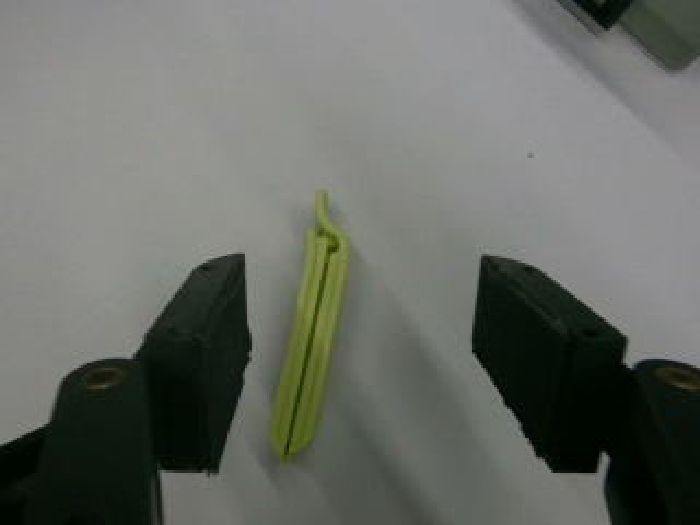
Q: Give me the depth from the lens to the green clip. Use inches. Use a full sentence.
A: In camera coordinates, the green clip has a depth of 4.7 inches.
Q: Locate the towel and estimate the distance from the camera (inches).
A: I'd need a view that shows the towel, and this one doesn't.
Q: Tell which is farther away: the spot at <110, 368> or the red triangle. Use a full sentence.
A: There isn't a red triangle in this view.
